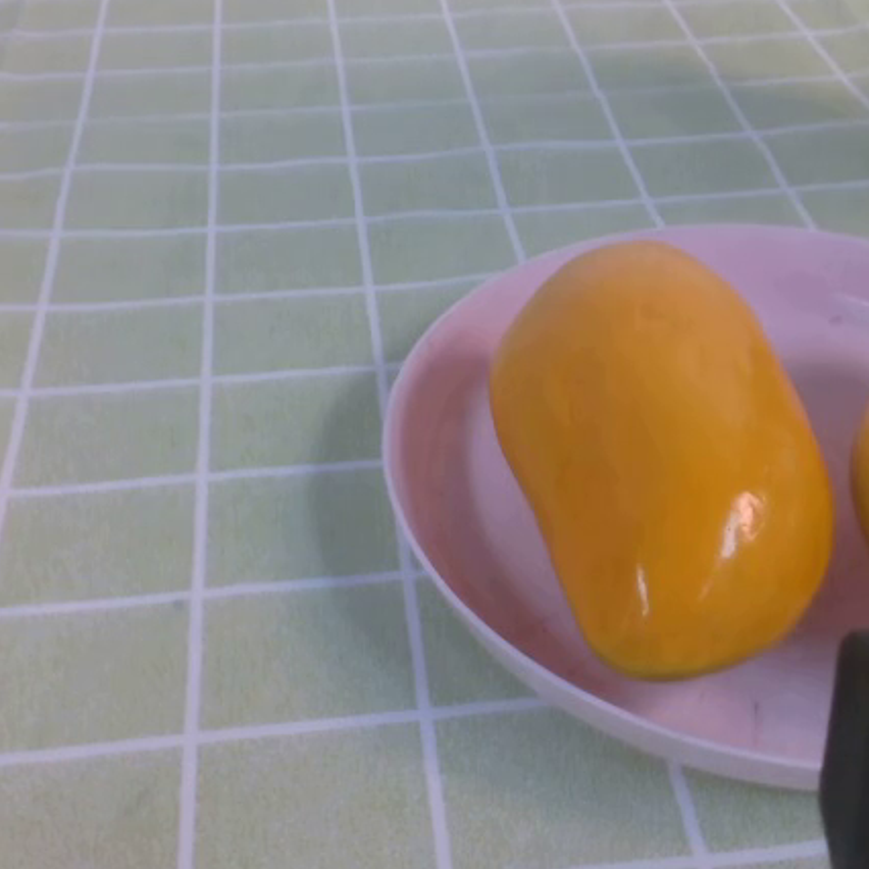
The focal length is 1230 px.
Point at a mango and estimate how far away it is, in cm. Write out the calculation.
Location: (661, 453)
Opposite edges: (535, 511), (797, 398)
Span in pixels = √((797 - 535)² + (511 - 398)²) = 285 px
Actual span ≈ 5.9 cm
Depth = focal length · actual span / span in pixels = 1230 · 5.9 / 285 = 25.5 cm
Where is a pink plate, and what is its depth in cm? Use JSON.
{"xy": [833, 300], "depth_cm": 35.7}
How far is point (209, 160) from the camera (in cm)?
43.7
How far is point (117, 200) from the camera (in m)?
0.417
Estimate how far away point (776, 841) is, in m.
0.235
